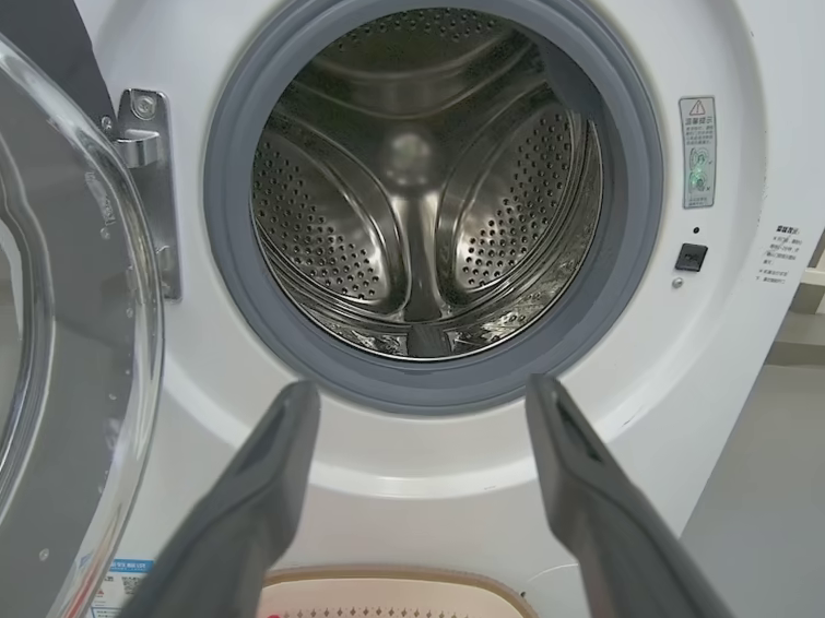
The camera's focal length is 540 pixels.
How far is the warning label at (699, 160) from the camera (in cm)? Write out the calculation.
True size ≈ 7.6 cm
Endpoints: (697, 98), (701, 208)
Size in the image = √((701 - 697)² + (208 - 98)²) = 110 px
Depth = focal length × true size / size in the image = 540 × 7.6 / 110 = 37.3 cm
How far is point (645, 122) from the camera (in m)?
0.350
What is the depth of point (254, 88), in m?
0.312
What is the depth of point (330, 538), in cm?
45.5
